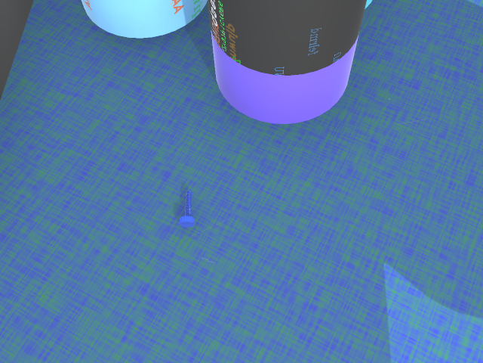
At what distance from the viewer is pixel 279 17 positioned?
0.218 m

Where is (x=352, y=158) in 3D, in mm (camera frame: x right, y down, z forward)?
(57, -12, 274)

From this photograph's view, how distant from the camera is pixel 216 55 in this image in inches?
10.69

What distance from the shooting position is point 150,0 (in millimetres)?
286

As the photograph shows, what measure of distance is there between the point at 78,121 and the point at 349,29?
0.495 feet

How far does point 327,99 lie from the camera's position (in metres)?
0.278

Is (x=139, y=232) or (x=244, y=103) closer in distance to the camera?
(x=139, y=232)

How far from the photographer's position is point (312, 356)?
0.747ft

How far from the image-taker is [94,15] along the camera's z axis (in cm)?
30.7

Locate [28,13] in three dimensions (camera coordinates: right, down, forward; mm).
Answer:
(-132, -104, 328)

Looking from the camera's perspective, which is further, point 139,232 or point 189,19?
point 189,19

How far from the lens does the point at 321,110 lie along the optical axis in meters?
0.284

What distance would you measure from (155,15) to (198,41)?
0.031m

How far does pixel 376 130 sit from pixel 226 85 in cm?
8.3

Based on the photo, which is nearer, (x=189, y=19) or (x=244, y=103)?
(x=244, y=103)

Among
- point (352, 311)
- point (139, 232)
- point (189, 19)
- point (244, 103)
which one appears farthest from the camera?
point (189, 19)

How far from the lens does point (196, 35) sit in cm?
31.7

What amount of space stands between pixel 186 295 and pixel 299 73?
11.5 centimetres

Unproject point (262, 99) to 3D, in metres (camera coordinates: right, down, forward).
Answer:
(0.011, -0.042, 0.269)

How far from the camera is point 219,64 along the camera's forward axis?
0.902ft

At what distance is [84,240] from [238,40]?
12.0 centimetres

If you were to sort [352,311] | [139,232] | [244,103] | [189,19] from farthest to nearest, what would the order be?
[189,19] > [244,103] > [139,232] > [352,311]

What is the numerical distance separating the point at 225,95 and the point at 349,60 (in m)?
0.069
